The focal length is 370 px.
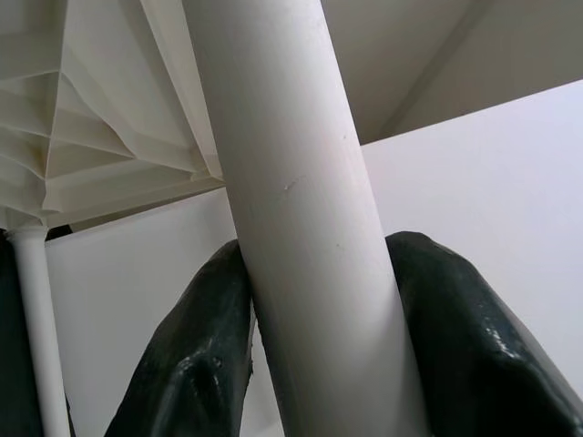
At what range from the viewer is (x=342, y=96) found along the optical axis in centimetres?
7.8

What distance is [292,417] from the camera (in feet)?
0.219

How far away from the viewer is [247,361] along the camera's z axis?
7.2 centimetres

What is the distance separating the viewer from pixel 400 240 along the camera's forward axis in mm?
77

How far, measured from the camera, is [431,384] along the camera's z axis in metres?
0.065

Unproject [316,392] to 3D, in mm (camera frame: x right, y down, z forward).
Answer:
(4, 32, 66)

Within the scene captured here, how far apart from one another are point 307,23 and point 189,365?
2.75 inches

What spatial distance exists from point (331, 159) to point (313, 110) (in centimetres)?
1.1

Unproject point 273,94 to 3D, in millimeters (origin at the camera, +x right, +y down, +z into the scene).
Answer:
(-4, -24, 74)

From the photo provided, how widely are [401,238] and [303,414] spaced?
0.039 meters

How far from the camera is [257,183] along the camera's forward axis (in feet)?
0.237

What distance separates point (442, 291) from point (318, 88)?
0.150 ft

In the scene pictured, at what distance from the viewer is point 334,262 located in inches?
2.82

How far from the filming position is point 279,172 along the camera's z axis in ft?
0.236

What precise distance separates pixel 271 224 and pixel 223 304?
0.017 metres

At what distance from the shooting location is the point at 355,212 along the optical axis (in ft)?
0.242

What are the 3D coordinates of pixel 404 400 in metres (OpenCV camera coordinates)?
(0.021, 0.034, 0.067)
